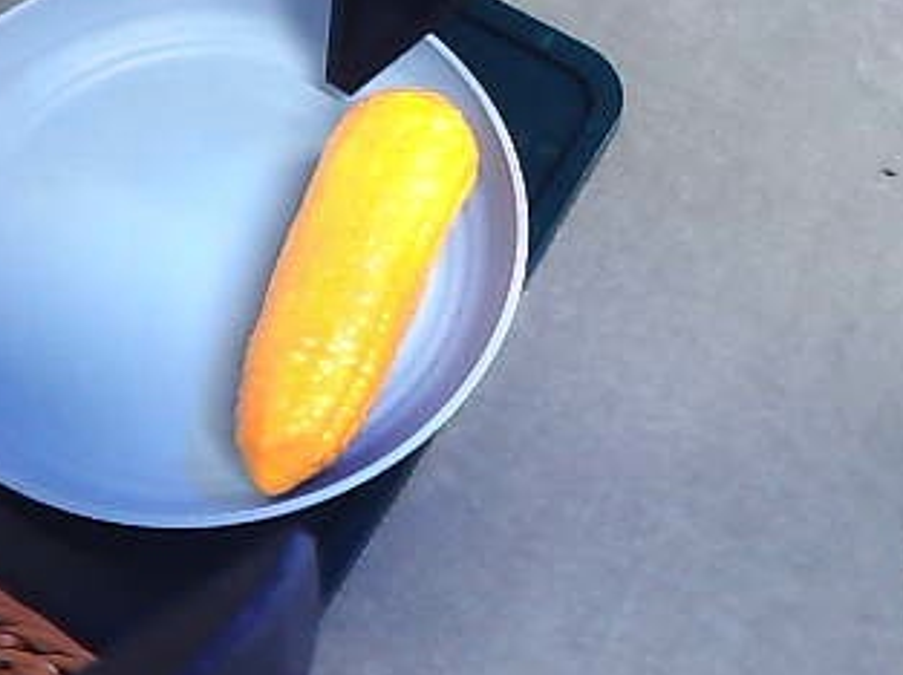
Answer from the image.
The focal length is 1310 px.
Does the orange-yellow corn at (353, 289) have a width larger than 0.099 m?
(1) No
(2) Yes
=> 1
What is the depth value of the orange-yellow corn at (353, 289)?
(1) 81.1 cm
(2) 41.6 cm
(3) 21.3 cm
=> 2
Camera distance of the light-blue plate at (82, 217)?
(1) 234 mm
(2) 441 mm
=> 2
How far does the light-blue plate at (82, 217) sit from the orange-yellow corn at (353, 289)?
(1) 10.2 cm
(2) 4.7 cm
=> 1
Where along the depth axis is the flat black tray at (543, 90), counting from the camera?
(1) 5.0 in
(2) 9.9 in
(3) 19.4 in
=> 3
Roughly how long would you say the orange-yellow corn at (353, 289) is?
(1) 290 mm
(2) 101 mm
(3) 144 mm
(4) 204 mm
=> 3
